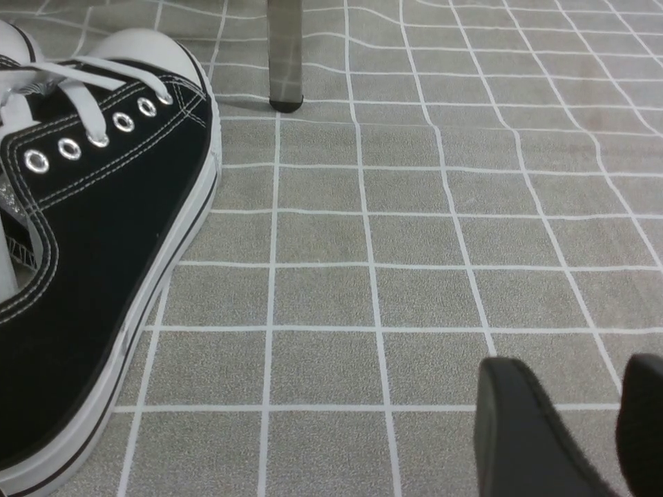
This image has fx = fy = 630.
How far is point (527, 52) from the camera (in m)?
0.50
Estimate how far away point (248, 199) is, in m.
0.36
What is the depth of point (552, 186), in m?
0.37
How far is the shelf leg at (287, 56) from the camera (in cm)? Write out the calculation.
Physical span ≈ 2.2 cm
Endpoints: (268, 56), (302, 56)
Span in pixels = 302 - 268 = 34 px
Distance = focal length * physical span / span in pixels = 630 * 2.2 / 34 = 40.8 cm
